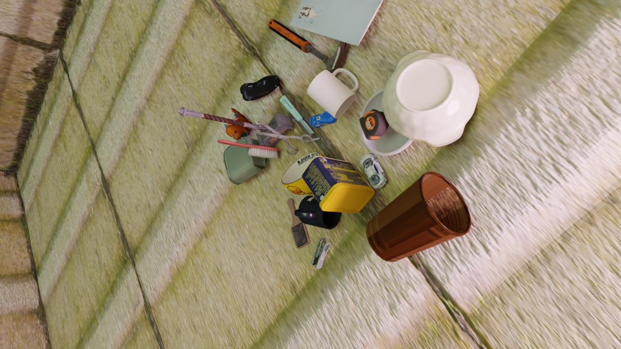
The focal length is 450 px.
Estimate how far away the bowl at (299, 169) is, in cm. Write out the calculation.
Edge pixels: (309, 153), (309, 194)
Physical size ≈ 10.3 cm
Size in pixels = 194 - 153 = 41 px
Distance = focal length * physical size / size in pixels = 450 * 10.3 / 41 = 113.0 cm
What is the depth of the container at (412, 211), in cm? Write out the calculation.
Edge pixels: (366, 235), (463, 198)
Physical size ≈ 20.4 cm
Size in pixels = sqrt((463 - 366)^2 + (235 - 198)^2) = 104 px
Distance = focal length * physical size / size in pixels = 450 * 20.4 / 104 = 88.3 cm
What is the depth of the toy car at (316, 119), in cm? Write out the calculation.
Edge pixels: (296, 120), (336, 119)
Physical size ≈ 10.1 cm
Size in pixels = sqrt((336 - 296)^2 + (120 - 119)^2) = 40 px
Distance = focal length * physical size / size in pixels = 450 * 10.1 / 40 = 113.6 cm
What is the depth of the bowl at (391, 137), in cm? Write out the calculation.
Edge pixels: (369, 98), (401, 152)
Physical size ≈ 13.5 cm
Size in pixels = sqrt((401 - 369)^2 + (152 - 98)^2) = 63 px
Distance = focal length * physical size / size in pixels = 450 * 13.5 / 63 = 96.4 cm
